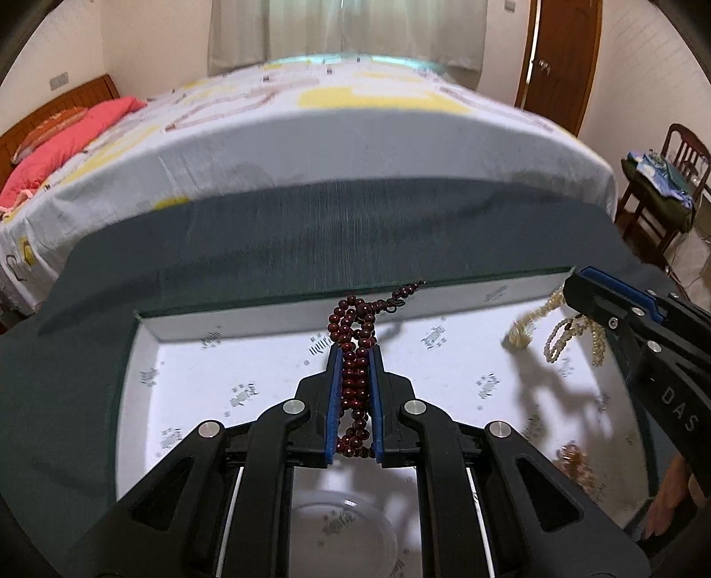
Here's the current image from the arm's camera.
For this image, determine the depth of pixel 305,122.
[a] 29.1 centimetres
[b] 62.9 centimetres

a

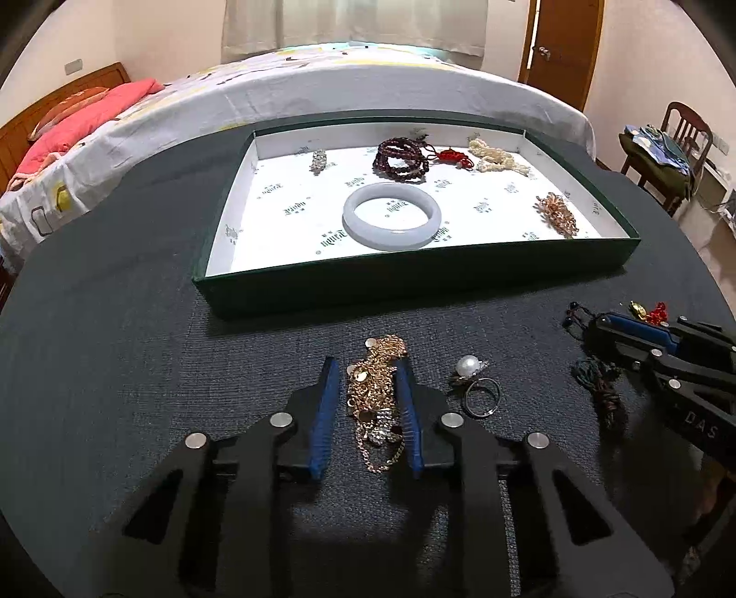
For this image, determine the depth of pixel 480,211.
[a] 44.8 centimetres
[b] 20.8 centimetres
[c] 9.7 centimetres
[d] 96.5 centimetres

b

